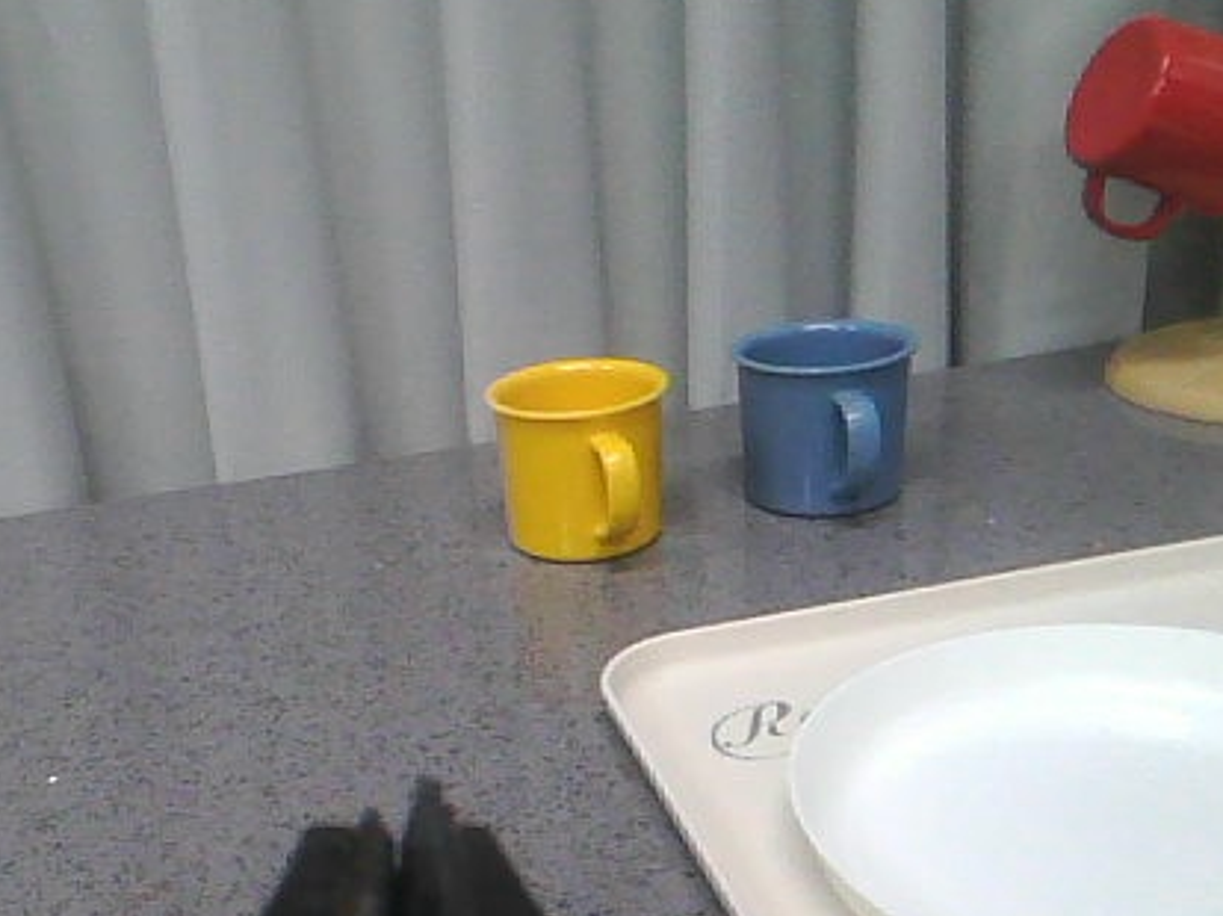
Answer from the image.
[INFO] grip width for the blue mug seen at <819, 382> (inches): 2.7
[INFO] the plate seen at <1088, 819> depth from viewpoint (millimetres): 408
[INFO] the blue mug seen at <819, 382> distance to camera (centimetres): 60.6
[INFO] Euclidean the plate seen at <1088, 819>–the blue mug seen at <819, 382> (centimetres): 25.1
